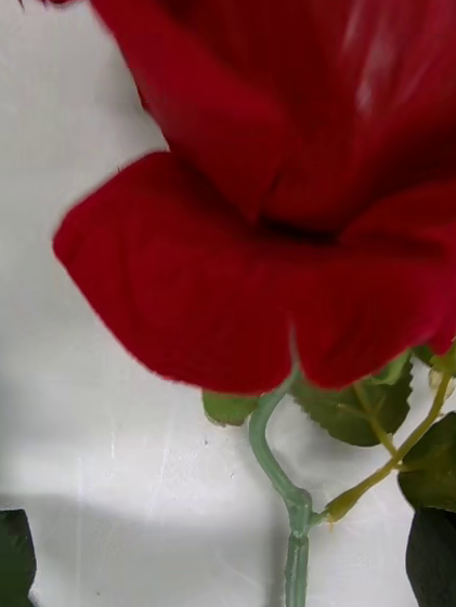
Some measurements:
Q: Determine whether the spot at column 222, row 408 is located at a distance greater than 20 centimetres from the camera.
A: No.
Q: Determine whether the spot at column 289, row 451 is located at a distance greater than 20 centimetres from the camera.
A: No.
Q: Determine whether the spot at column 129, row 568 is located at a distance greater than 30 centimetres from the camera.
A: No.
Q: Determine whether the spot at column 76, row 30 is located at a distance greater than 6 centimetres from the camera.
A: Yes.
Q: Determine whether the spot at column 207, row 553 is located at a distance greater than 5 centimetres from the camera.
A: Yes.
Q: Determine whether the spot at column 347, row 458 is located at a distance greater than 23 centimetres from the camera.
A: No.
